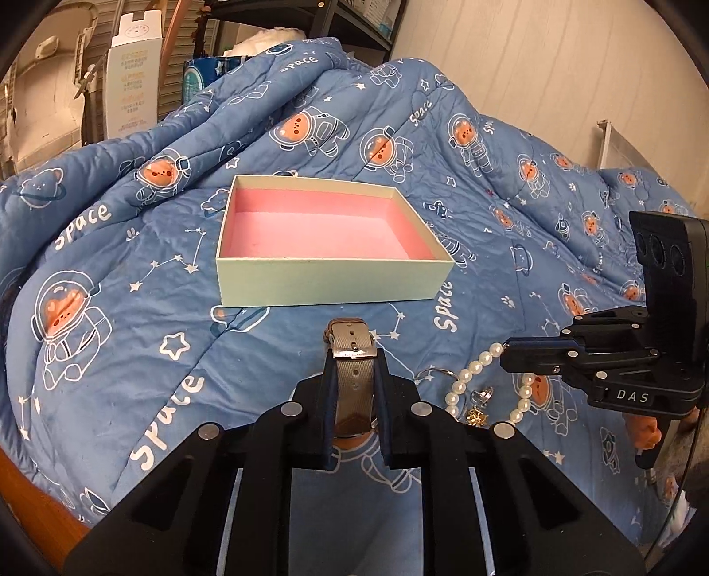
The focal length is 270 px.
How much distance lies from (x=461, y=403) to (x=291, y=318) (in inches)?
5.83

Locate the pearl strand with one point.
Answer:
(470, 370)

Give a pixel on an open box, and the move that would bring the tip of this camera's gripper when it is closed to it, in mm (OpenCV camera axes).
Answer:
[333, 275], offset (-15, -43, 73)

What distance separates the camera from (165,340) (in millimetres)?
154

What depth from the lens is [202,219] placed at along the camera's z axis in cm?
26.4

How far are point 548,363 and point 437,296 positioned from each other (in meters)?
0.148

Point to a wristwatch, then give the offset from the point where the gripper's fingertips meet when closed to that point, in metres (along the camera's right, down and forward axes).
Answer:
[351,337], offset (-0.001, -0.012, -0.013)

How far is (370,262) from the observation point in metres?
0.206

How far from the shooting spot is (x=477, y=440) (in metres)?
0.066

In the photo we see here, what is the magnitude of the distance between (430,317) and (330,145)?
28.8 cm

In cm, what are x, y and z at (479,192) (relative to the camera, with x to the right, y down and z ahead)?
(26.1, -19.3, 49.9)

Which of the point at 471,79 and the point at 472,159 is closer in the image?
the point at 472,159

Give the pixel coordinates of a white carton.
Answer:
(131, 84)

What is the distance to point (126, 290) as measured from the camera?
16.5cm

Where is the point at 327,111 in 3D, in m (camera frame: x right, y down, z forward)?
(-0.037, -0.253, 0.335)

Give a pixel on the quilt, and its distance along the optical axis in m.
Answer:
(133, 310), 0.157 m

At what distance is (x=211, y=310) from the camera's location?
0.189 m

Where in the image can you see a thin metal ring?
(437,372)

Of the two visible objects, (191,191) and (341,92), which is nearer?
(191,191)

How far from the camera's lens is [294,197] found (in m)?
0.302

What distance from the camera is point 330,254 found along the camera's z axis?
27.8 cm

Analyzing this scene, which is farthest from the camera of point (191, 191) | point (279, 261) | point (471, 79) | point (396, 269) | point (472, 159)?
point (471, 79)

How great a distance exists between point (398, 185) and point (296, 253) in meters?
0.249
